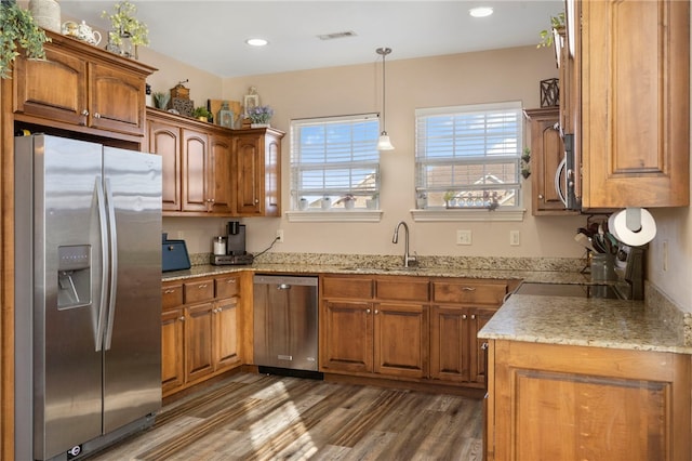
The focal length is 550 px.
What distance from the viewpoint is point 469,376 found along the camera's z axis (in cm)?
394

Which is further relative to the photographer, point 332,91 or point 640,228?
point 332,91

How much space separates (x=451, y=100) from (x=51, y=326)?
3.33 meters

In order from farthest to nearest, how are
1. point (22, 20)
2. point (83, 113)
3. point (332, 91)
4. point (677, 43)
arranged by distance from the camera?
point (332, 91), point (83, 113), point (22, 20), point (677, 43)

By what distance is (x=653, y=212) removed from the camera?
2482mm

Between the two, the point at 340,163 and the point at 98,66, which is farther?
the point at 340,163

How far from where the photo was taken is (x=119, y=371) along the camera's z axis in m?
3.10

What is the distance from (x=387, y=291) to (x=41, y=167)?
2.47 metres

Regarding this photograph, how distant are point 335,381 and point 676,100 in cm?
328

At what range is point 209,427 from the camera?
11.1ft

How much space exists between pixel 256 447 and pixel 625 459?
76.7 inches

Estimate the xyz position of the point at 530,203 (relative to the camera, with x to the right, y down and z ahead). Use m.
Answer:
(1.44, -0.21, 4.34)

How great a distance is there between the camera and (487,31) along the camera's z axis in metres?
4.01

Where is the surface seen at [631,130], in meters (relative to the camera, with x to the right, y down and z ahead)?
(0.95, -0.33, 1.84)

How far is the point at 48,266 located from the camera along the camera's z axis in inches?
105

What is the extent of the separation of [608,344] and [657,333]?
0.26m

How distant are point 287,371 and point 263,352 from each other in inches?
9.9

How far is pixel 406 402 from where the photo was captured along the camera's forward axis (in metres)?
3.91

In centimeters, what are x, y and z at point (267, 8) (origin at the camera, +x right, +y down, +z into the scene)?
(-51, -144, 358)

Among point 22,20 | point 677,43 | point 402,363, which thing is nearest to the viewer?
point 677,43

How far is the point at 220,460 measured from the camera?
2.90 metres

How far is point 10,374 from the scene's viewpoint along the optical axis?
2693 millimetres

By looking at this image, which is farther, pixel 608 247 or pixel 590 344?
pixel 608 247
